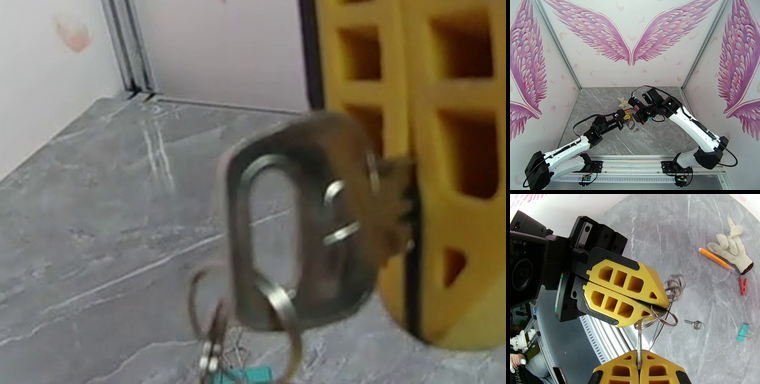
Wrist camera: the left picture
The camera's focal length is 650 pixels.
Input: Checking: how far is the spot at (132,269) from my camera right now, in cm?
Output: 56 cm from the camera.
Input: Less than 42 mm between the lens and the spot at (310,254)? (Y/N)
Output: N
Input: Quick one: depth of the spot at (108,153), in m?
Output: Roughly 0.74 m from the viewpoint.
